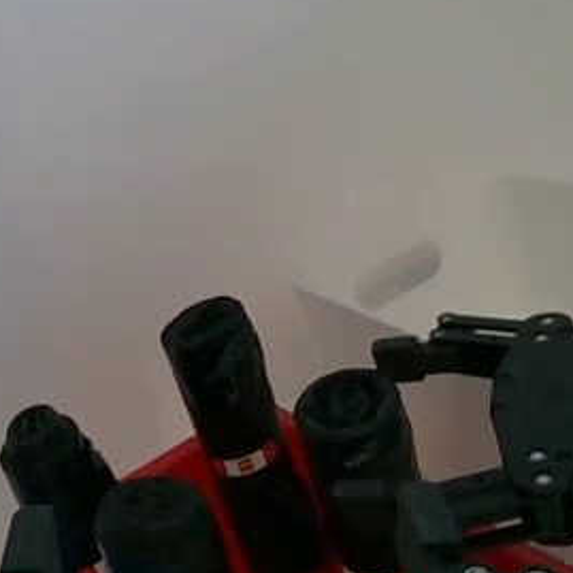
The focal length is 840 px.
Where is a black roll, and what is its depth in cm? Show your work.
Pixel: (211, 344)
Edge pixels: (209, 457), (281, 430)
Span in the image = √((281 − 209)² + (457 − 430)²) = 77 px
Real span ≈ 3.8 cm
Depth = focal length × real span ÷ span in the image = 840 × 3.8 ÷ 77 = 41.5 cm
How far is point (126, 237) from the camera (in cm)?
54.2
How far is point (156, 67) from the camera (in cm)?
53.1
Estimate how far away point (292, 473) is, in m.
0.43
